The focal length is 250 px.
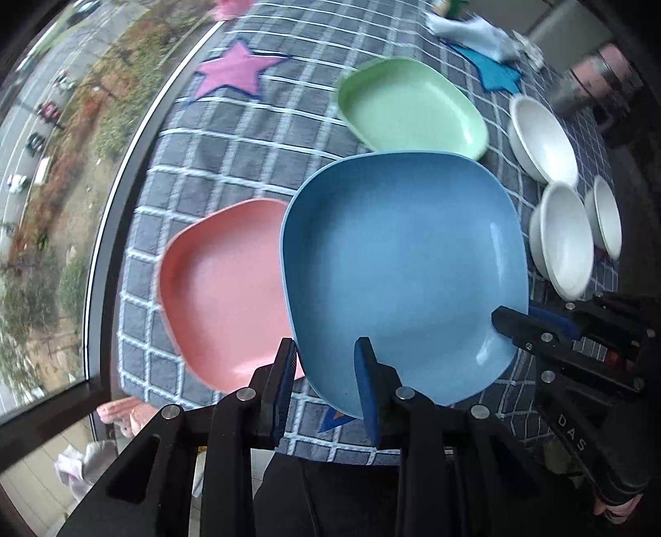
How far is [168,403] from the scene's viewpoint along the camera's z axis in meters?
0.206

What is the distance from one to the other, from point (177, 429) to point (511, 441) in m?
0.096

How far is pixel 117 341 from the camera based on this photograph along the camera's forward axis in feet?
0.665

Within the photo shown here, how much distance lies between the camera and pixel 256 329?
20.9cm

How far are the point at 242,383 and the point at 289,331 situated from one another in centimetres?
6.6

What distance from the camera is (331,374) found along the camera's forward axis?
0.418 ft

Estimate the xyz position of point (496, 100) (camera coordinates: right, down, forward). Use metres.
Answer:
(0.242, -0.255, 0.226)

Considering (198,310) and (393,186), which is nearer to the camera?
(393,186)

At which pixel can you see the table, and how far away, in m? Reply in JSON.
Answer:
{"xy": [231, 165], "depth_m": 0.207}

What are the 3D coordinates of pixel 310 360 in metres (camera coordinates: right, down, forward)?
(-0.007, 0.040, 0.126)

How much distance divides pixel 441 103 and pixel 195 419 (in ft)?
1.114

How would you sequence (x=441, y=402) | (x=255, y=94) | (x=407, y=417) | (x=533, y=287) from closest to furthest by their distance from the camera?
(x=407, y=417) < (x=441, y=402) < (x=255, y=94) < (x=533, y=287)

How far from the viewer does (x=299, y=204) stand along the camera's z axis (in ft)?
0.412

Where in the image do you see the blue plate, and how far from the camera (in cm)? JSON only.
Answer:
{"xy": [405, 264], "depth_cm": 14.0}

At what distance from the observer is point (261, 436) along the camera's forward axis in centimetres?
6.0

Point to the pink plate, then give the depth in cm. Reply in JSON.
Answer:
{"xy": [223, 289], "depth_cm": 20.7}

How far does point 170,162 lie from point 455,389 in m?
0.304

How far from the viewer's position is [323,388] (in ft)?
0.408

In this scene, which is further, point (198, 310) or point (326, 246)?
point (198, 310)

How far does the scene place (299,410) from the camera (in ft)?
0.709
